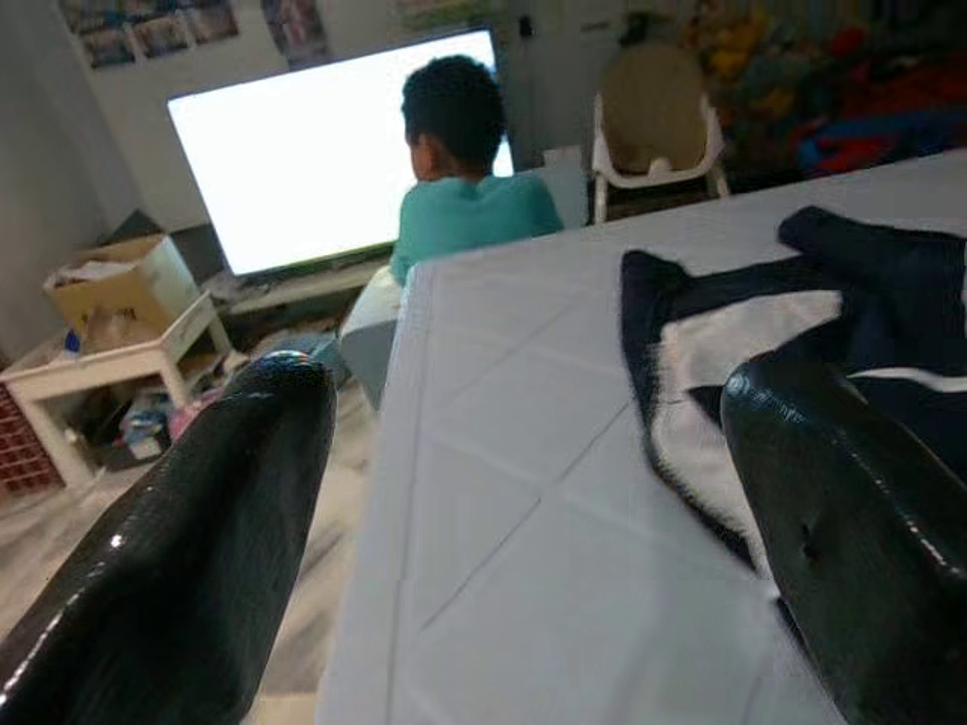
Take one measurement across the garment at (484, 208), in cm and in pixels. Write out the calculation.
True size ~ 26.8 cm
Opposite edges: (399, 238), (546, 187)
Apparent size = sqrt((546 - 399)**2 + (238 - 187)**2) = 156 px
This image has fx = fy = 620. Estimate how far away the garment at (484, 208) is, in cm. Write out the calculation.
Depth = focal length * true size / apparent size = 620 * 26.8 / 156 = 106.5 cm
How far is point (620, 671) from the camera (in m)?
0.196
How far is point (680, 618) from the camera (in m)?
0.210
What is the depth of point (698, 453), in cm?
28.7
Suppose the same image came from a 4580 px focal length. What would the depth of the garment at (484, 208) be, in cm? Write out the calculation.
Depth = focal length * true size / apparent size = 4580 * 26.8 / 156 = 786.8 cm
